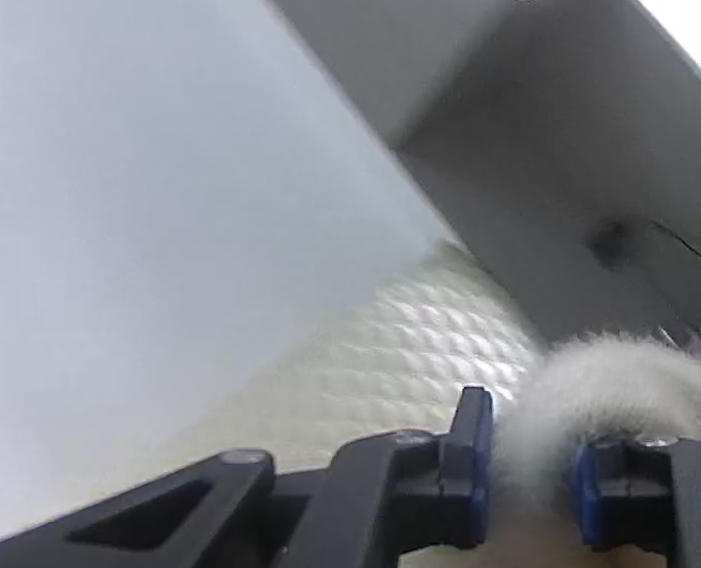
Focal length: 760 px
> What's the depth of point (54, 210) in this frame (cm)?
Relative to the camera, point (54, 210) sits at a depth of 132.0 centimetres.
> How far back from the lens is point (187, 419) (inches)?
Point (187, 419) appears at a camera distance of 48.6 inches.
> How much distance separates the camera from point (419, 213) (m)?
Point (419, 213) lies at roughly 1.602 metres from the camera.
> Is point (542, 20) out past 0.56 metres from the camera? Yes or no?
Yes.
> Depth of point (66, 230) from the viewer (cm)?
Seen from the camera, point (66, 230) lies at a depth of 131.2 centimetres.
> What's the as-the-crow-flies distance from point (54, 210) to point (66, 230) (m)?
Point (54, 210) and point (66, 230) are 0.047 metres apart.
